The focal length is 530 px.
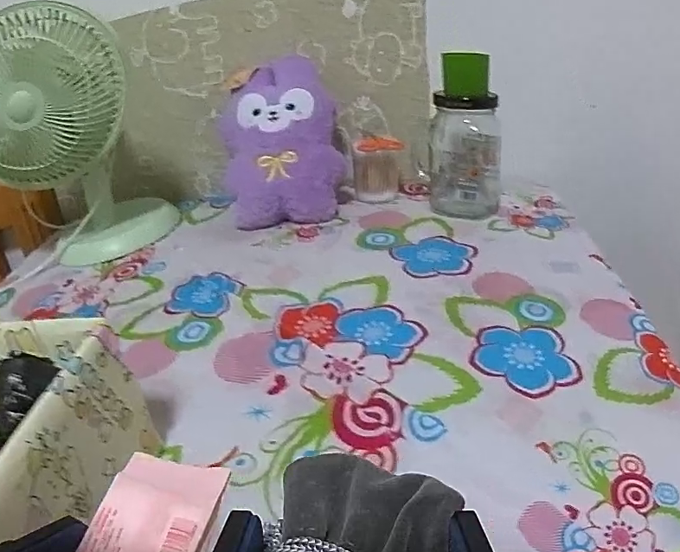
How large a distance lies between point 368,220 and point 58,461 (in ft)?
1.49

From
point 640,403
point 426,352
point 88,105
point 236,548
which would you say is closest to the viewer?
point 236,548

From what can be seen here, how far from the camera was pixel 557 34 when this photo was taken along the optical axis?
61.6 centimetres

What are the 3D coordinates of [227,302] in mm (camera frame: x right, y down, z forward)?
(-100, 22, 466)

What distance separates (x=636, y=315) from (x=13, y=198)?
2.686ft

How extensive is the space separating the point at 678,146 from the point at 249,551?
2.647 feet

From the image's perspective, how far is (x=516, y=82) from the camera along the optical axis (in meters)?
0.65

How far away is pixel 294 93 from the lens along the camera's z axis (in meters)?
0.61

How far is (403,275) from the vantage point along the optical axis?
1.570ft

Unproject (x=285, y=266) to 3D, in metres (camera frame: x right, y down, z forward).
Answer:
(-0.053, -0.009, 0.519)

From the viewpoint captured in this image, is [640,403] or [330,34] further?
[330,34]

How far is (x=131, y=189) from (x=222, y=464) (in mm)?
570

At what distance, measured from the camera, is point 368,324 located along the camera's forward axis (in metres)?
0.41

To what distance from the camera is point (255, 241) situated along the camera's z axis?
58.2cm

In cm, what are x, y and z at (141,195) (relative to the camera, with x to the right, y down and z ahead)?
(-29.2, -13.0, 75.3)

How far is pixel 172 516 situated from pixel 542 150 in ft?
2.25

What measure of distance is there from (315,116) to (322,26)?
0.466ft

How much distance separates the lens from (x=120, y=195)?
753mm

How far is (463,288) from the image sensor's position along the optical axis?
452mm

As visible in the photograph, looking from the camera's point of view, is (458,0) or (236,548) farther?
(458,0)

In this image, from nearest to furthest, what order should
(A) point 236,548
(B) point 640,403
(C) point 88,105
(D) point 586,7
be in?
(A) point 236,548 < (B) point 640,403 < (C) point 88,105 < (D) point 586,7

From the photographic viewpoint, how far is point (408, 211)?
2.034 feet

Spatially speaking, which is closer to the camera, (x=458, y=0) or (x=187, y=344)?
(x=187, y=344)
